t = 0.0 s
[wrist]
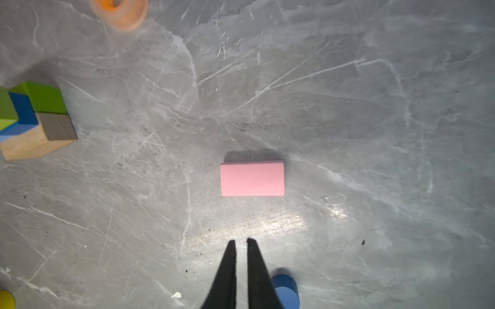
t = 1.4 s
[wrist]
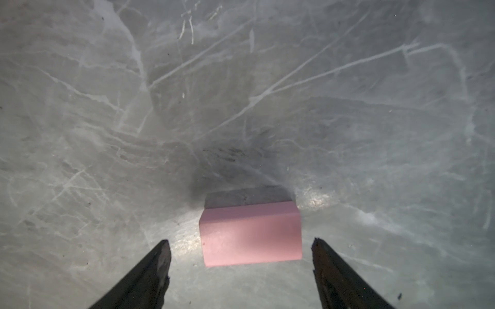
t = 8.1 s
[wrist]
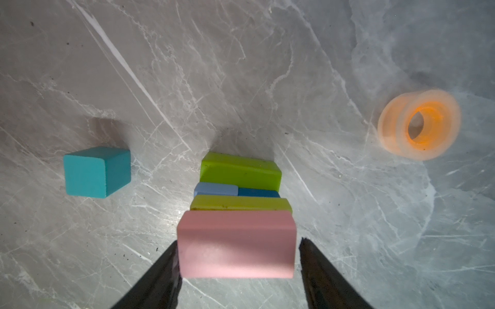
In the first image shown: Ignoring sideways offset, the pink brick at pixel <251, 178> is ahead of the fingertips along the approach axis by 7.2cm.
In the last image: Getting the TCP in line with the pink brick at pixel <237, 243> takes 0.1cm to the left and 0.9cm up.
